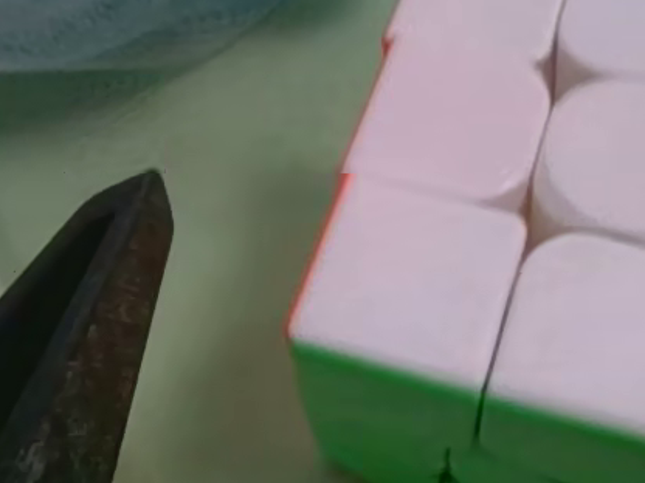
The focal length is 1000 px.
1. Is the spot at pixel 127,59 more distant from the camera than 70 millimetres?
Yes
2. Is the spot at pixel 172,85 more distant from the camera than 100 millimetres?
Yes
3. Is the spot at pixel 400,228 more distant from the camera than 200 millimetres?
No
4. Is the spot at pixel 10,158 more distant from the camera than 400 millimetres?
No
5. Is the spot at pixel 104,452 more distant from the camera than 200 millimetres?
No
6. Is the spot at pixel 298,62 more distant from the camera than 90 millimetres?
Yes
